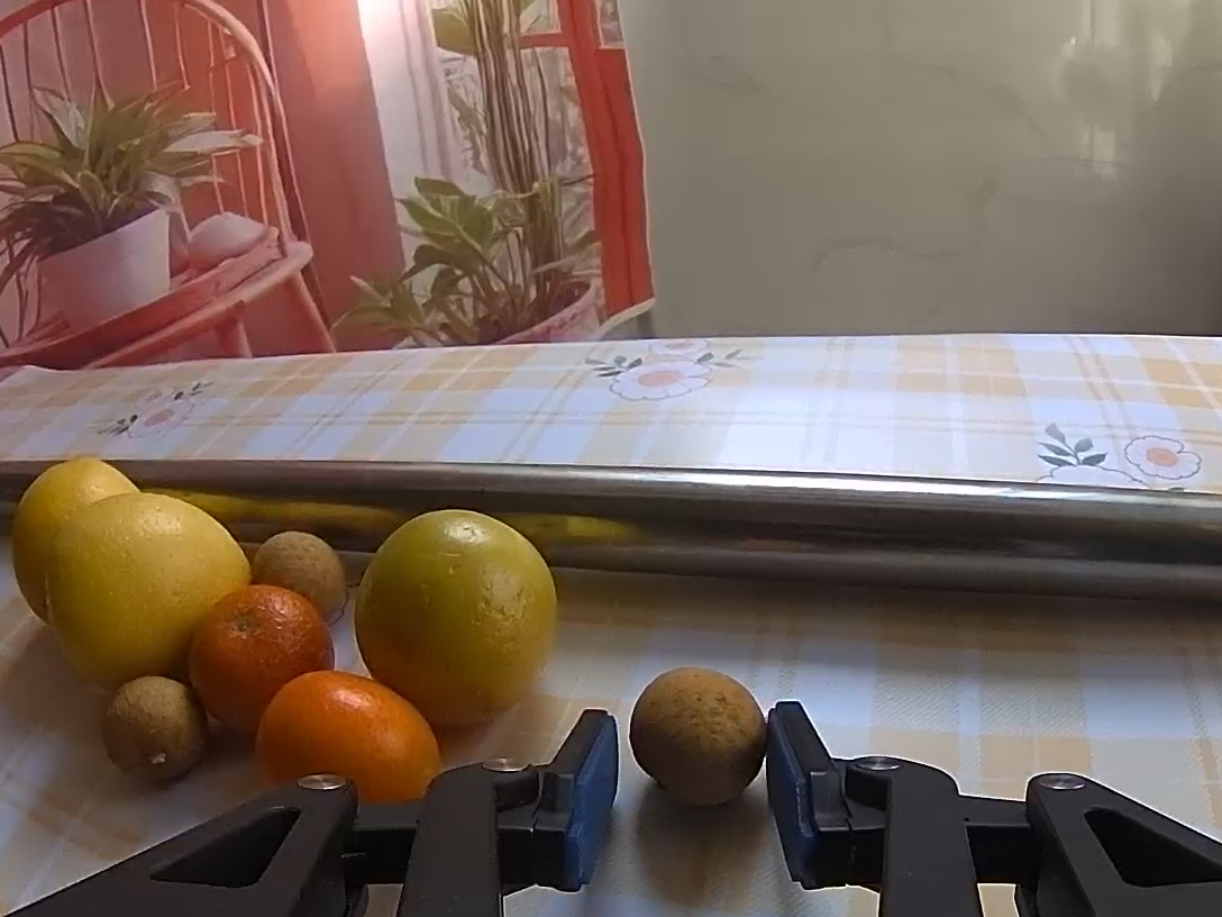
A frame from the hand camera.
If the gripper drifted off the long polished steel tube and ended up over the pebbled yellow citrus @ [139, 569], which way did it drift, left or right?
left

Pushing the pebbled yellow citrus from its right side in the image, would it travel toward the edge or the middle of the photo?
the edge

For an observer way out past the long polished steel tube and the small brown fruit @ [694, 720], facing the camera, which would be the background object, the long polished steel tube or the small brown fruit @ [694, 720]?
the small brown fruit

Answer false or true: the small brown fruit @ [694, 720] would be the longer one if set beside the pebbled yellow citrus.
false

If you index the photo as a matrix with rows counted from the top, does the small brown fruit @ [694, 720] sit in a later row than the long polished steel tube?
yes

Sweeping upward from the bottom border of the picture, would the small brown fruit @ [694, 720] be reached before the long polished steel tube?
yes

